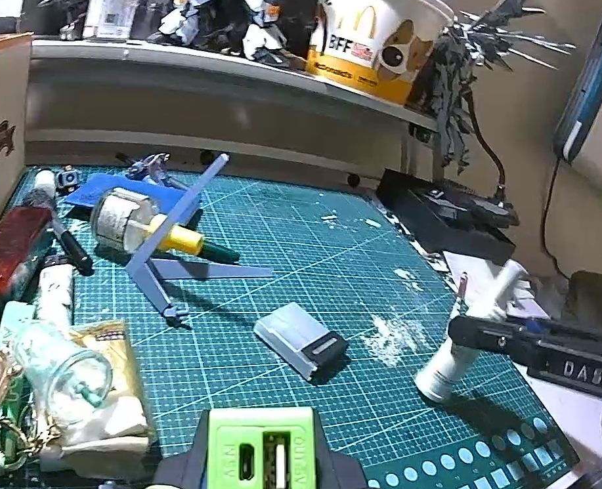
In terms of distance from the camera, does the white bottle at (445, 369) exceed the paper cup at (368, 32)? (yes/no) No
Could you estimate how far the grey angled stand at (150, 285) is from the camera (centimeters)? Around 26.6 centimeters
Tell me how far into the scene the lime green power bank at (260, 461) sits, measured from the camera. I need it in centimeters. Around 8.1 centimeters
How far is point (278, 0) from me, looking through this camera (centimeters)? Around 39.1 centimeters
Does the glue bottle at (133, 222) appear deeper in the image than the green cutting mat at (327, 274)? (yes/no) No
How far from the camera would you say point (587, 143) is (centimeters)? Around 75.3 centimeters
